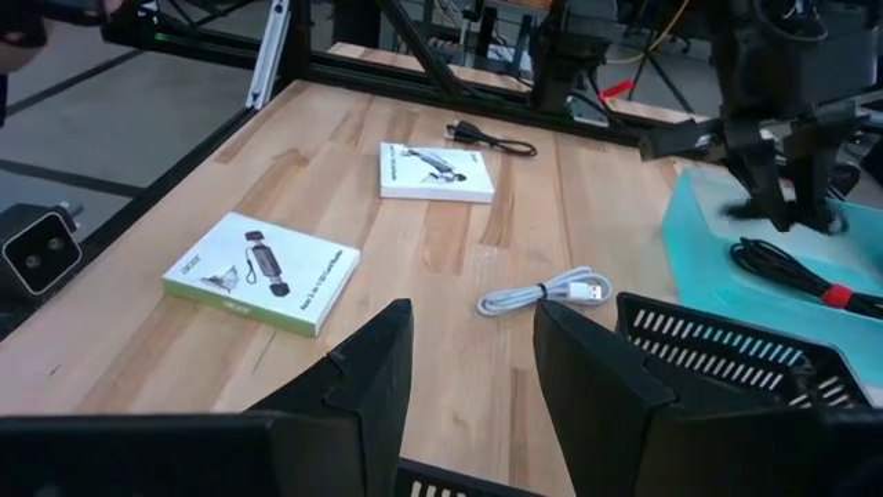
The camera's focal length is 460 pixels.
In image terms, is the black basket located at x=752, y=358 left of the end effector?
no
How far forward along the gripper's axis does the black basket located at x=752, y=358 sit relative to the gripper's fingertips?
about 17.3cm
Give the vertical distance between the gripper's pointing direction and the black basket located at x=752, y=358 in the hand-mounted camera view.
down by 12.8cm
